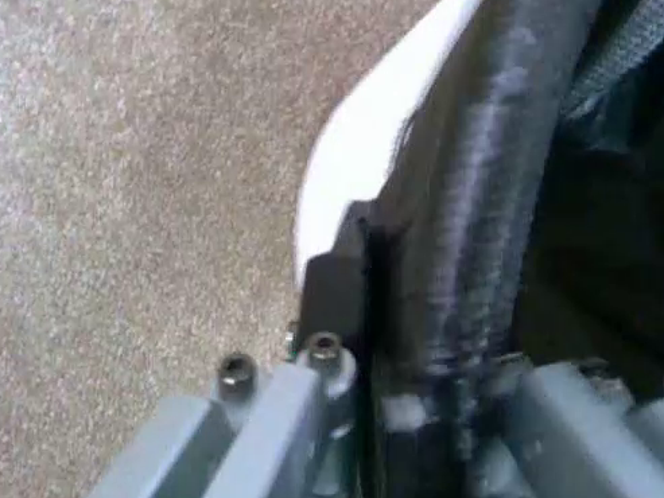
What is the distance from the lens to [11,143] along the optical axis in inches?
9.71

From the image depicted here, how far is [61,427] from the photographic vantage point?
0.267 m

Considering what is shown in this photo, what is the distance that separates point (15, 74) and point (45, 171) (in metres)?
0.041

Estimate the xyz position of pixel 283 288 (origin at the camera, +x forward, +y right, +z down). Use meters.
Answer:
(0.313, -0.033, 0.021)

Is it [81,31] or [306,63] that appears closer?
[81,31]

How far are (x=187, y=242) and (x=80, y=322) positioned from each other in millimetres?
71

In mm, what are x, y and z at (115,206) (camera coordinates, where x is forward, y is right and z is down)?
(269, -131, -19)

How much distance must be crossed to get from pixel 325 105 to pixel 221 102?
0.073 metres

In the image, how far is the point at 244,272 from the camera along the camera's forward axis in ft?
0.989

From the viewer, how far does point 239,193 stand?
0.296 m

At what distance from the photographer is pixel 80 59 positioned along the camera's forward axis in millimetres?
256

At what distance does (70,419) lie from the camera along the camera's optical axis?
26.8 cm

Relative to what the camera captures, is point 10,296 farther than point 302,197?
No

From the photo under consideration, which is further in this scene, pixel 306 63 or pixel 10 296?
pixel 306 63

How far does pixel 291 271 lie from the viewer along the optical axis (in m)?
0.314

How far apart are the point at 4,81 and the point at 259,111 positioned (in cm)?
14.1

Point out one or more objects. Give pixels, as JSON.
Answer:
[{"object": "garbage bag", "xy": [486, 179]}]

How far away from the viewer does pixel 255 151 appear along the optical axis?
0.978 ft
